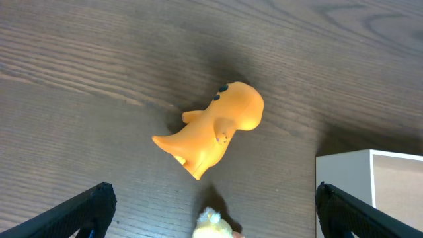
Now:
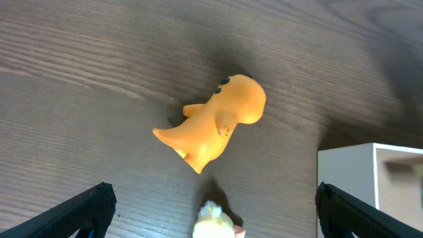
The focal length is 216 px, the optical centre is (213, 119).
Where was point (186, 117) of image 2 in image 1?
[185, 123]
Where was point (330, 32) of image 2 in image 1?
[327, 39]
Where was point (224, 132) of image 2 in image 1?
[222, 139]
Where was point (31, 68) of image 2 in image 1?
[32, 75]
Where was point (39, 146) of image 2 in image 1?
[39, 153]
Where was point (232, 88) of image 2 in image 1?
[231, 95]
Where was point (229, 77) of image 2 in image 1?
[228, 84]
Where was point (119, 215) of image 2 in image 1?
[118, 222]
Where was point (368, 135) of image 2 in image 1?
[366, 141]
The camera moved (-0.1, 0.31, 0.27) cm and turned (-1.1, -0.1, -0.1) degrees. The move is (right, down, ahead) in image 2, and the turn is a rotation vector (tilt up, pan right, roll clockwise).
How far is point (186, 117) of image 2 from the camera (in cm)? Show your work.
Same point in image 1: (185, 123)
Lens distortion: small
Without the rotation = (185, 123) rotated by (1.1, 0.1, 0.1) degrees = (185, 119)
Shift in y = 119 − 117 = 2 px, too small to triangulate
Depth ≈ 30.7 cm
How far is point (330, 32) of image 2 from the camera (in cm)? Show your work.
Same point in image 1: (327, 39)
Lens distortion: small
Without the rotation = (327, 39) rotated by (1.1, 0.1, 0.1) degrees = (328, 34)
Shift in x = 328 − 330 = -2 px, too small to triangulate
Depth ≈ 37.4 cm
